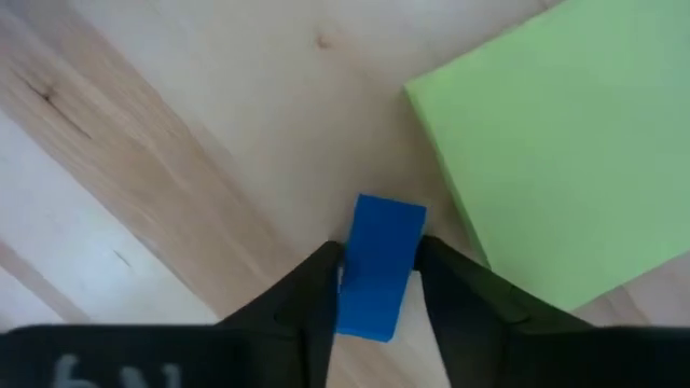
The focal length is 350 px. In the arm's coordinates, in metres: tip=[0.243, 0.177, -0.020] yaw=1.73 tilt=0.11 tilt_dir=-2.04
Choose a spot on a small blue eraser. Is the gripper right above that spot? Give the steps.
Small blue eraser: pixel (380, 253)
Spot straight below the gripper: (380, 257)
Gap right in the picture ≈ 0.000 m
Gap up in the picture ≈ 0.008 m
Picture right, in the arm's axes = (cos(yaw), sin(yaw)) = (cos(1.73), sin(1.73)) = (-0.159, 0.987)
Picture up, in the arm's axes = (-sin(yaw), cos(yaw)) = (-0.987, -0.159)
Move = gap right × picture right + gap up × picture up = 0.000 × (-0.159, 0.987) + 0.008 × (-0.987, -0.159) = (-0.008, -0.001) m
New position = tip + move = (0.243, 0.177) + (-0.008, -0.001) = (0.235, 0.176) m
Length of the move = √((-0.008)² + (-0.001)²) = 0.008 m
Lined up (within 0.02 m)? 0.008 < 0.02, so yes
